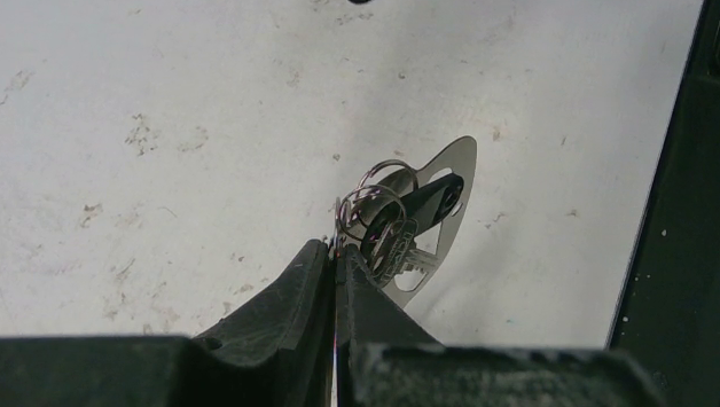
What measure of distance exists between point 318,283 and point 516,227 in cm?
22.5

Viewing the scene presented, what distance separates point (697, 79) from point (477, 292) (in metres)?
0.203

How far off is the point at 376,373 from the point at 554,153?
317 millimetres

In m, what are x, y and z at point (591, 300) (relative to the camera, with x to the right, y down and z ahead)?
(0.132, 0.056, 0.286)

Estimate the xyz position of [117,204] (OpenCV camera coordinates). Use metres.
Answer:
(-0.178, 0.001, 0.360)

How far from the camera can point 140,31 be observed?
418 mm

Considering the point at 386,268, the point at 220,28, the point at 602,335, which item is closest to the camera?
the point at 386,268

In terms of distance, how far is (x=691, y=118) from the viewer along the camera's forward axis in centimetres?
31.4

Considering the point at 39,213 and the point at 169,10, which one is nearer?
the point at 39,213

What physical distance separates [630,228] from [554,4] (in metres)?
0.175

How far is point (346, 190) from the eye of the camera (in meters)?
0.335

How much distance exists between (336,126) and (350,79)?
40 millimetres

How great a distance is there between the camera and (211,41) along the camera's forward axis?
401 mm

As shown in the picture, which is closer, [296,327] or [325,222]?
[296,327]

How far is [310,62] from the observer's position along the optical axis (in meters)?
0.378

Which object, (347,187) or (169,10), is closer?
(347,187)

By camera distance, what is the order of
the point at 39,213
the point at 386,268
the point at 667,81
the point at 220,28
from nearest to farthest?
1. the point at 386,268
2. the point at 667,81
3. the point at 39,213
4. the point at 220,28

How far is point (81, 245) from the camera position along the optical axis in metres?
0.352

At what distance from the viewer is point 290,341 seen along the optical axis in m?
0.076

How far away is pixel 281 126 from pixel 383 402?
34.2cm

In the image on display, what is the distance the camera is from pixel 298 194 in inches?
13.36

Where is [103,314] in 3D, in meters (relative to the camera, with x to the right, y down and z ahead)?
(-0.173, 0.075, 0.330)

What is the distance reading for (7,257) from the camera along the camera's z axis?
35.9 cm
